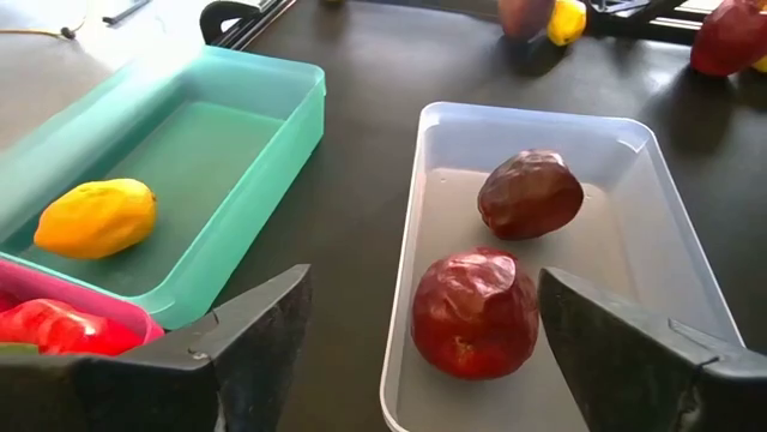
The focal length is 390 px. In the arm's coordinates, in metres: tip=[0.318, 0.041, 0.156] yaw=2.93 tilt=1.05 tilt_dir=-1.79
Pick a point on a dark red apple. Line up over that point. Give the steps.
Dark red apple: at (475, 301)
Spot straight below the gripper: (401, 425)
Error right in the picture ≈ 0.035 m
Error up in the picture ≈ 0.038 m
Picture right, in the arm's axes = (cos(yaw), sin(yaw)) = (cos(2.93), sin(2.93)) = (-0.978, 0.210)
Picture up, in the arm's axes = (-sin(yaw), cos(yaw)) = (-0.210, -0.978)
Move = error right × picture right + error up × picture up = 0.035 × (-0.978, 0.210) + 0.038 × (-0.210, -0.978) = (-0.042, -0.030) m
Target = tip + move = (0.318, 0.041) + (-0.042, -0.030) = (0.276, 0.011) m
Distance to move = √((-0.042)² + (-0.030)²) = 0.052 m
Lined up before moving (within 0.02 m)? 0.052 ≥ 0.02, so no
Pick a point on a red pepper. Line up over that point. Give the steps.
Red pepper: at (43, 323)
Spot straight below the gripper: (401, 425)
Error right in the picture ≈ -0.183 m
Error up in the picture ≈ 0.029 m
Picture right, in the arm's axes = (cos(yaw), sin(yaw)) = (cos(2.93), sin(2.93)) = (-0.978, 0.210)
Picture up, in the arm's axes = (-sin(yaw), cos(yaw)) = (-0.210, -0.978)
Move = error right × picture right + error up × picture up = -0.183 × (-0.978, 0.210) + 0.029 × (-0.210, -0.978) = (0.173, -0.067) m
Target = tip + move = (0.318, 0.041) + (0.173, -0.067) = (0.491, -0.026) m
Distance to move = √(0.173² + (-0.067)²) = 0.186 m
Lined up before moving (within 0.02 m)? 0.186 ≥ 0.02, so no
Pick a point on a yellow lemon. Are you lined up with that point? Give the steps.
Yellow lemon: at (97, 221)
Spot straight below the gripper: (401, 425)
Error right in the picture ≈ -0.212 m
Error up in the picture ≈ 0.117 m
Picture right, in the arm's axes = (cos(yaw), sin(yaw)) = (cos(2.93), sin(2.93)) = (-0.978, 0.210)
Picture up, in the arm's axes = (-sin(yaw), cos(yaw)) = (-0.210, -0.978)
Move = error right × picture right + error up × picture up = -0.212 × (-0.978, 0.210) + 0.117 × (-0.210, -0.978) = (0.183, -0.159) m
Target = tip + move = (0.318, 0.041) + (0.183, -0.159) = (0.501, -0.118) m
Distance to move = √(0.183² + (-0.159)²) = 0.242 m
Lined up (within 0.02 m)? 0.242 ≥ 0.02, so no
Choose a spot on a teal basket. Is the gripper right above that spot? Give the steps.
Teal basket: at (200, 121)
Spot straight below the gripper: (401, 425)
Error right in the picture ≈ -0.205 m
Error up in the picture ≈ 0.282 m
Picture right, in the arm's axes = (cos(yaw), sin(yaw)) = (cos(2.93), sin(2.93)) = (-0.978, 0.210)
Picture up, in the arm's axes = (-sin(yaw), cos(yaw)) = (-0.210, -0.978)
Move = error right × picture right + error up × picture up = -0.205 × (-0.978, 0.210) + 0.282 × (-0.210, -0.978) = (0.141, -0.319) m
Target = tip + move = (0.318, 0.041) + (0.141, -0.319) = (0.459, -0.278) m
Distance to move = √(0.141² + (-0.319)²) = 0.349 m
Lined up (within 0.02 m)? 0.349 ≥ 0.02, so no
